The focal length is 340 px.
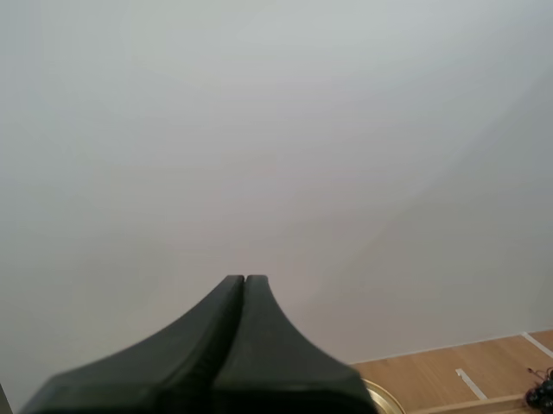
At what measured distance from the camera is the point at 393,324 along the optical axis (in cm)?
61.0

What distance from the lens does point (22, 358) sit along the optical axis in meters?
0.575

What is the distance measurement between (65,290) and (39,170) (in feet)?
0.656

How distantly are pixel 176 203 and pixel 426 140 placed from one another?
41.2 cm

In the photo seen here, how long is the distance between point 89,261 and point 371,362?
1.717 ft

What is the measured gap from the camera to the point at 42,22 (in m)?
0.454

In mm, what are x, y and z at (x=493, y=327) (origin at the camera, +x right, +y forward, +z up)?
(397, 625, -228)

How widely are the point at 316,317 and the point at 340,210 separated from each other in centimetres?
19.9

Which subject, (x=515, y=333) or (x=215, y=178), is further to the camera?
(x=515, y=333)

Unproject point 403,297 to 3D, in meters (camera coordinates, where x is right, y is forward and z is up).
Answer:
(0.216, 0.599, -0.165)

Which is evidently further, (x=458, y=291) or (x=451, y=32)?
(x=458, y=291)

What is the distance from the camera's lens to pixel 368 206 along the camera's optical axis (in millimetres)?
557

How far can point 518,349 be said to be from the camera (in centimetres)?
59.1

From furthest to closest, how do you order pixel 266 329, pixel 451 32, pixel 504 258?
1. pixel 504 258
2. pixel 451 32
3. pixel 266 329

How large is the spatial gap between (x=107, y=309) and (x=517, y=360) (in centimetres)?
70.2

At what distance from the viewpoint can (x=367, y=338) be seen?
612mm

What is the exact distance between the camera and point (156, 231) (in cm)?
54.1

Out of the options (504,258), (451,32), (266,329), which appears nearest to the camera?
(266,329)

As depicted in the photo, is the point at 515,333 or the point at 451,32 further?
the point at 515,333

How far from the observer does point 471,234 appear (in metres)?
0.581

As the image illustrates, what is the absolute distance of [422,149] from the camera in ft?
1.778

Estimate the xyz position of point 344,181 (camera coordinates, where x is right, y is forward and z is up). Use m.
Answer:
(0.100, 0.544, 0.040)

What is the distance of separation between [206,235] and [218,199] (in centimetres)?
6.4
